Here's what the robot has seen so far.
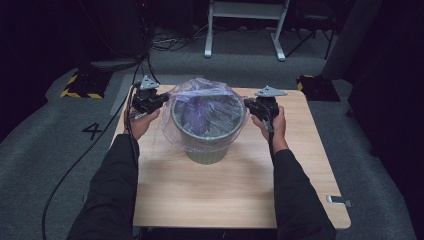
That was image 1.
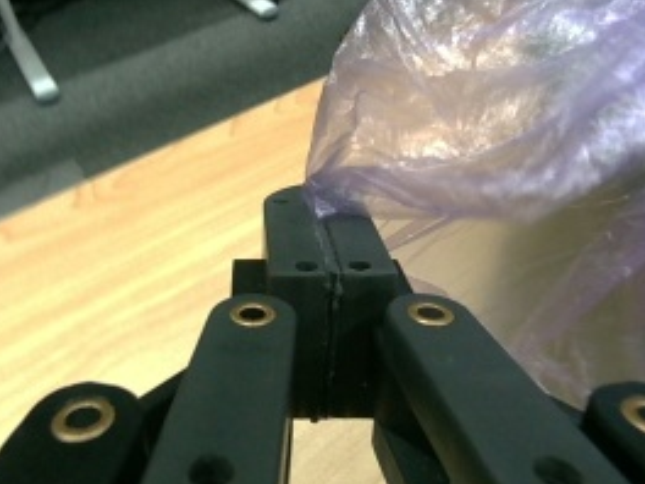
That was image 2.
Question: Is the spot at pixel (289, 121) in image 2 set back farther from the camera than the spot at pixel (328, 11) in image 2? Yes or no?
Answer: No.

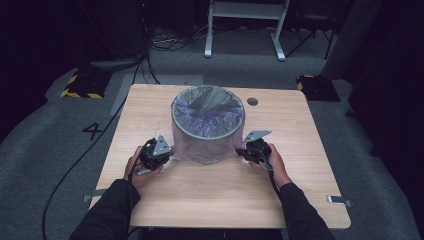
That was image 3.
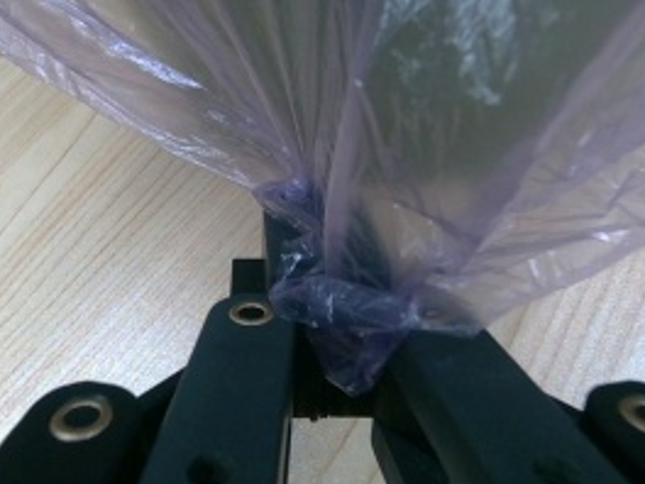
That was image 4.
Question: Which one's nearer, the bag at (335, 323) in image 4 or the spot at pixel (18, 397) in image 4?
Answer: bag at (335, 323) in image 4

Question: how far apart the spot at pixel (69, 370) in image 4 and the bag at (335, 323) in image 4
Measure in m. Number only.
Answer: 0.09

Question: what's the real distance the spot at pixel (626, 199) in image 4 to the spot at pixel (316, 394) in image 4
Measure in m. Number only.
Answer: 0.07

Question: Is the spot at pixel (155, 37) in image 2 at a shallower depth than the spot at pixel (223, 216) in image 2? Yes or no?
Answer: No.

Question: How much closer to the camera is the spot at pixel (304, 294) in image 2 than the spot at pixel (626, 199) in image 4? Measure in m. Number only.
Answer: 0.02

